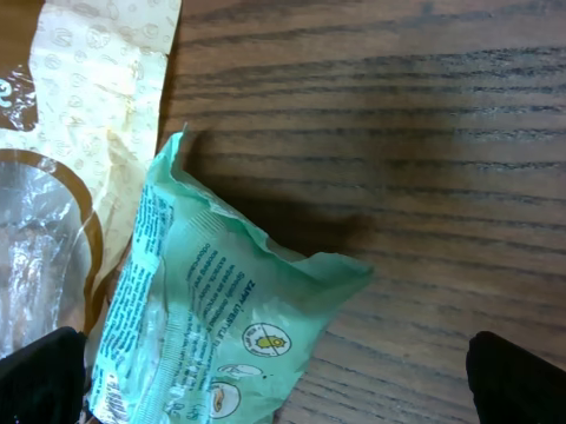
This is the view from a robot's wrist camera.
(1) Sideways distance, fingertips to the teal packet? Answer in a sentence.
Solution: Measured sideways from the fingers, the position of the teal packet is 15 millimetres left.
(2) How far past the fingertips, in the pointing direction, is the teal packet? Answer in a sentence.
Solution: Projected onto the approach axis, the distance from the fingertips to the teal packet comes to 8 millimetres.
